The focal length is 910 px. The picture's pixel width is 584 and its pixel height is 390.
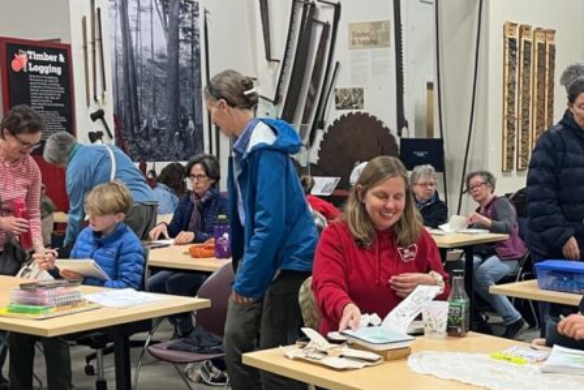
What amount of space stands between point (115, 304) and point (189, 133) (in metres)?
4.64

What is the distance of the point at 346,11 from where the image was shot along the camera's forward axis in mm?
7818

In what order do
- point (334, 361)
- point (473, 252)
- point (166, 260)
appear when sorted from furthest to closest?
point (473, 252) → point (166, 260) → point (334, 361)

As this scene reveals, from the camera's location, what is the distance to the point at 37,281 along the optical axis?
368 centimetres

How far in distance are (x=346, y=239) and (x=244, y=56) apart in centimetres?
563

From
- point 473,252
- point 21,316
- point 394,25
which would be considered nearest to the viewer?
point 21,316

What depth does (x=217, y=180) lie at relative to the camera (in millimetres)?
5949

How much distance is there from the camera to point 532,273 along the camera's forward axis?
6.46 m

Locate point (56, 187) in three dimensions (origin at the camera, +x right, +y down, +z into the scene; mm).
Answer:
(-1823, -57, 7354)

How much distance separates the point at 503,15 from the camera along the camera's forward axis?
7.40 m

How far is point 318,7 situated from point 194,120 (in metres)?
1.49

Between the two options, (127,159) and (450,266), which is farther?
(127,159)

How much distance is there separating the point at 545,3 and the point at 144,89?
3.60 m

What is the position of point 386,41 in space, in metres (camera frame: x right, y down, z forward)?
(0.80, -1.30, 7.62)

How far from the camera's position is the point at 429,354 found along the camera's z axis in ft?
9.15

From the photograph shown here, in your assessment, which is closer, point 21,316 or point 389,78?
point 21,316

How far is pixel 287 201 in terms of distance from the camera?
366 centimetres

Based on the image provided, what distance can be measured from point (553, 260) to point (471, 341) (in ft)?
4.65

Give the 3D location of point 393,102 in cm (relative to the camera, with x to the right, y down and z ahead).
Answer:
(86, -78, 762)

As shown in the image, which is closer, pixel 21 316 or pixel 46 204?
pixel 21 316

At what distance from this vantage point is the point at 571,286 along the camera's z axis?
154 inches

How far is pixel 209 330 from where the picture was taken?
4338mm

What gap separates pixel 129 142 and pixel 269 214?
4.33 m
